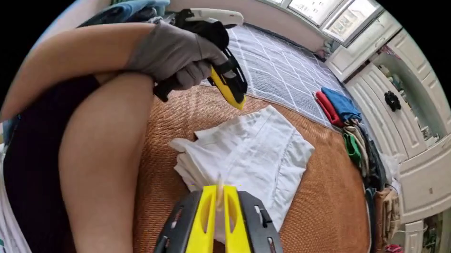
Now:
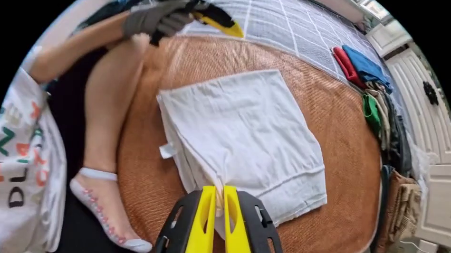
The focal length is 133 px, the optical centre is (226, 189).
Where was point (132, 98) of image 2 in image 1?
[138, 170]
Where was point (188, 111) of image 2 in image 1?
hidden
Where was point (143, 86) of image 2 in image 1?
[154, 152]
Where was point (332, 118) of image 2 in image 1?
[333, 169]
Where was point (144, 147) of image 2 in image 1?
out of view
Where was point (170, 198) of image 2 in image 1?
out of view
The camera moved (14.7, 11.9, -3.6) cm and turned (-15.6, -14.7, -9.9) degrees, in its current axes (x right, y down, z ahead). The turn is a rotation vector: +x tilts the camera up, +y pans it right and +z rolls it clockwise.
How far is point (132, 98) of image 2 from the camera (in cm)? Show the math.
Match in image 1: (138, 170)
Lens distortion: too large to triangulate
Estimated depth: about 22.4 cm
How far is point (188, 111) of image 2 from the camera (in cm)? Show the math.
Match in image 1: hidden, so can't triangulate
Estimated depth: about 22.3 cm
